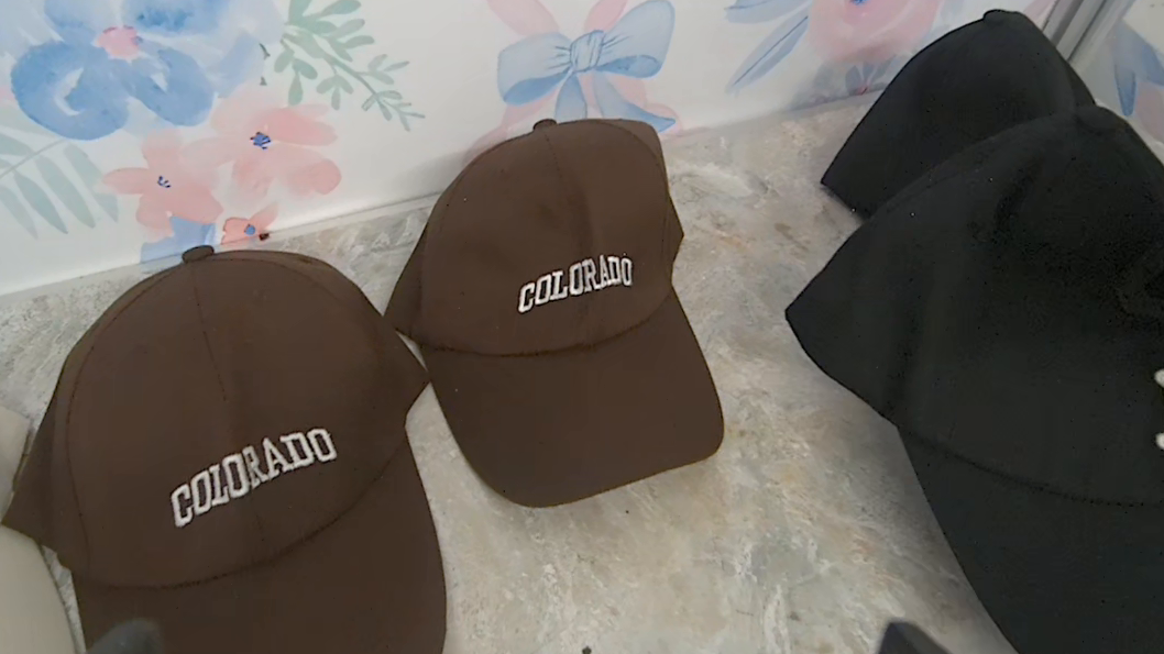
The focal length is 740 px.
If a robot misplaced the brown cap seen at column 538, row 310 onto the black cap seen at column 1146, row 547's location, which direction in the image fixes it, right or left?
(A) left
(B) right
A

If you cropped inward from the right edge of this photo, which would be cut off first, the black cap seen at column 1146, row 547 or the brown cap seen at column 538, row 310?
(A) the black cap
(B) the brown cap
A

